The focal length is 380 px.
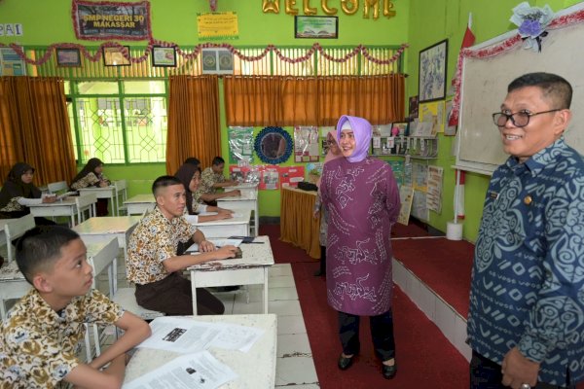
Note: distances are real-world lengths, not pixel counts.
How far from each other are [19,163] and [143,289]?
3.66 m

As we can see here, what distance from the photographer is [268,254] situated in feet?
7.54

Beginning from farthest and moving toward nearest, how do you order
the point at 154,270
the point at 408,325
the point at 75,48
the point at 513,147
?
1. the point at 75,48
2. the point at 408,325
3. the point at 154,270
4. the point at 513,147

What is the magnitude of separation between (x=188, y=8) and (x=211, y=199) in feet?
9.94

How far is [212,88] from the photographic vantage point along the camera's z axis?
5.83m

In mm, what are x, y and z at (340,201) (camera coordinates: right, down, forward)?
(254, 38, 2023)

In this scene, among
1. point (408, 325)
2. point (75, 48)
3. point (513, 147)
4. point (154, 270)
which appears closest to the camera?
point (513, 147)

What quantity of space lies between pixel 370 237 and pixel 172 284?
3.96 ft

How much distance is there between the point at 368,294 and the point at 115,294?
1.53 meters

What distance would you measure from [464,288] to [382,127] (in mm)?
3681

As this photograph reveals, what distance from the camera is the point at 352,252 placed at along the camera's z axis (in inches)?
80.0

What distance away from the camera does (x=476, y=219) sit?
3793mm

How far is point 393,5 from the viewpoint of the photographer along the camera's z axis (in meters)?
5.82

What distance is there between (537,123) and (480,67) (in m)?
2.92

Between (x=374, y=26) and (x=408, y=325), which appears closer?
(x=408, y=325)

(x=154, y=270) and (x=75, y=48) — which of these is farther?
(x=75, y=48)

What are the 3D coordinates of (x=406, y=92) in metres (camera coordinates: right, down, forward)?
(1.77, -1.57, 5.94)

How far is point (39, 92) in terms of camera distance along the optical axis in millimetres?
5617

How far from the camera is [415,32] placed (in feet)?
18.3

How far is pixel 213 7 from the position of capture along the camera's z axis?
5.63 m

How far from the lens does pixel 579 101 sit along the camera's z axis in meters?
2.48

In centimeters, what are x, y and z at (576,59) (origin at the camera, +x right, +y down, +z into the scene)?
(184, -87, 248)

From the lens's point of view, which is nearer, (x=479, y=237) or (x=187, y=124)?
(x=479, y=237)
